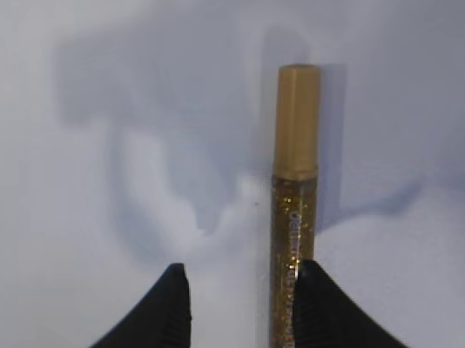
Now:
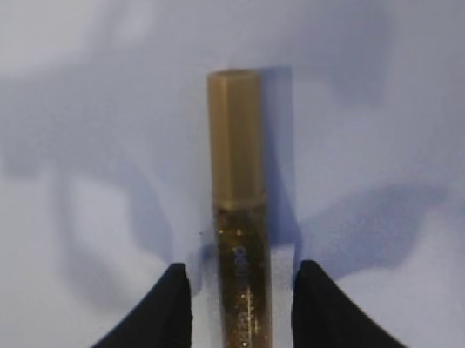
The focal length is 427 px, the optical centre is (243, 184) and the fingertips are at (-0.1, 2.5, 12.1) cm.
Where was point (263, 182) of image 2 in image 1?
[316, 160]
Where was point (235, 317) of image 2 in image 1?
[285, 274]
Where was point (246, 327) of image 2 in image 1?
[293, 280]
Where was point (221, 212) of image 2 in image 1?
[280, 181]
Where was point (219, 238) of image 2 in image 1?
[275, 205]
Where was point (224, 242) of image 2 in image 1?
[280, 207]
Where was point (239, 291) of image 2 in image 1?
[290, 251]
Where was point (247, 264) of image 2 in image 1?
[299, 229]
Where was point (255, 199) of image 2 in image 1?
[309, 173]
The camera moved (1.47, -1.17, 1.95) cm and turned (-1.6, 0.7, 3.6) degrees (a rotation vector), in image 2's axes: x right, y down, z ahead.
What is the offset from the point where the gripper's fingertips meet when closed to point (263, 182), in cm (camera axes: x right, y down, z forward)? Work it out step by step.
Same point in image 1: (316, 160)
Lens distortion: small
With the camera's turn undone = (316, 160) rotated by (1.6, -0.7, -3.6) degrees = (309, 144)
Parallax in x = 309 - 263 = 46 px
Pixels from centre = 309 - 243 = 66 px
Depth = (focal length * move right - pixels from centre * move ahead) / parallax = (427 * 1.47 - 66 * 1.95) / 46 = (627.69 - 128.7) / 46 = 498.99 / 46 = 10.8 cm
Right of the camera = (x - centre x) * depth / focal length = (263 - 243) * 10.8 / 427 = 0.5 cm
Down from the camera = (y - centre y) * depth / focal length = (182 - 184) * 10.8 / 427 = -0.1 cm
Offset = (right, down, depth) - fingertips = (0.5, -0.1, 10.8) - (-0.1, 2.5, 12.1) = (0.6, -2.6, -1.3) cm
Between the fingers? no
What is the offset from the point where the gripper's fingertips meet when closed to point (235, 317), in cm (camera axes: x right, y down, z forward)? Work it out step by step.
Same point in image 1: (285, 274)
Lens distortion: small
With the camera's turn undone = (285, 274) rotated by (1.6, -0.7, -3.6) degrees = (285, 259)
Parallax in y = 259 - 317 = -58 px
Pixels from centre = 259 - 184 = 75 px
Depth = (focal length * move down - pixels from centre * move ahead) / parallax = (427 * (-1.17) - 75 * 1.95) / (-58) = (-499.59 - 146.25) / (-58) = -645.84 / (-58) = 11.1 cm
Right of the camera = (x - centre x) * depth / focal length = (235 - 243) * 11.1 / 427 = -0.2 cm
Down from the camera = (y - centre y) * depth / focal length = (317 - 184) * 11.1 / 427 = 3.5 cm
Offset = (right, down, depth) - fingertips = (-0.2, 3.5, 11.1) - (-0.1, 2.5, 12.1) = (-0.1, 1.0, -1.0) cm
Between the fingers? yes
